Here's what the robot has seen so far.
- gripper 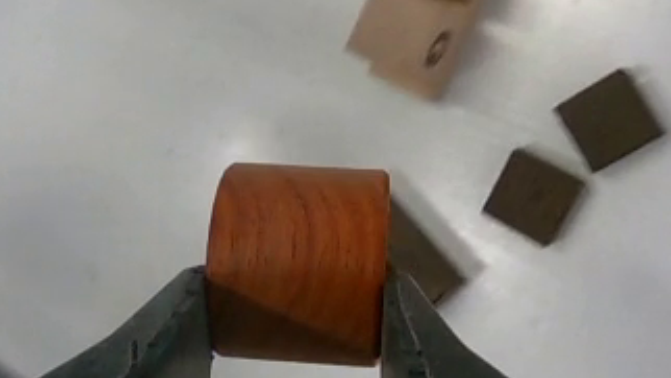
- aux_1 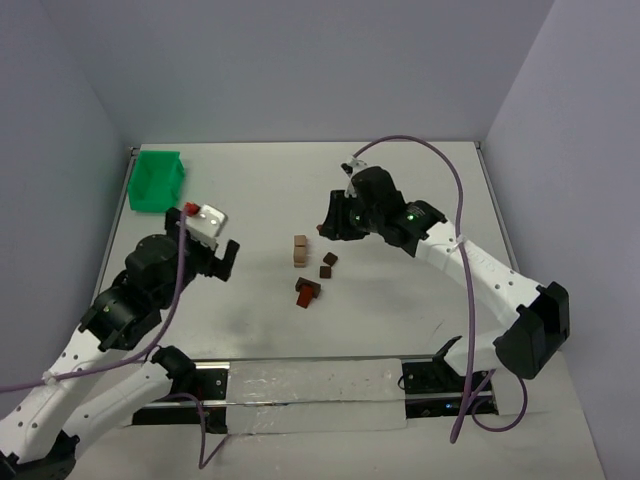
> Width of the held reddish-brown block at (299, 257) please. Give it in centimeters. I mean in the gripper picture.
roughly 3 centimeters
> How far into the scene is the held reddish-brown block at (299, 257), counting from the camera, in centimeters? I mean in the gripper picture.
roughly 14 centimeters
